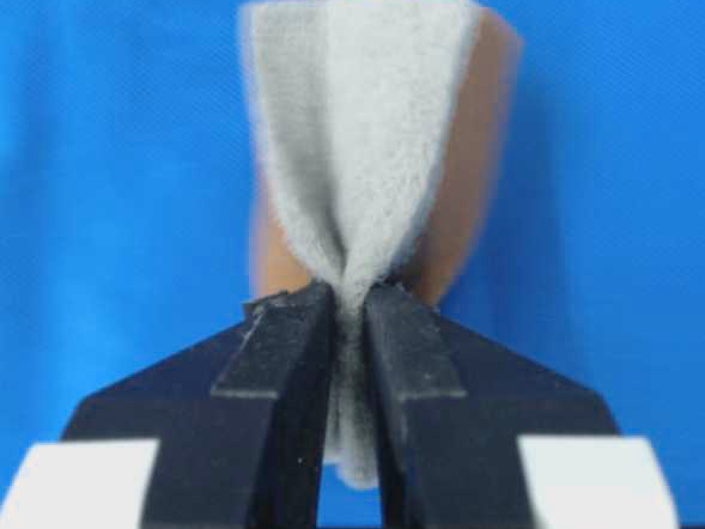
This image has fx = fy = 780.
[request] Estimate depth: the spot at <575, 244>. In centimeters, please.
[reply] Approximately 18.2 centimeters
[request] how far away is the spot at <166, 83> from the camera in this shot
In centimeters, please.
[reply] Approximately 19.6 centimeters
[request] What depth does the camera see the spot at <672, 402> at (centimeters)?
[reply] Approximately 17.9 centimeters
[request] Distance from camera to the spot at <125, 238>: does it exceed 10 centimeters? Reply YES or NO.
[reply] YES
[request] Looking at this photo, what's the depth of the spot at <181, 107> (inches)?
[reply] Approximately 7.7 inches
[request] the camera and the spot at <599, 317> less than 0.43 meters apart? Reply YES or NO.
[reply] YES
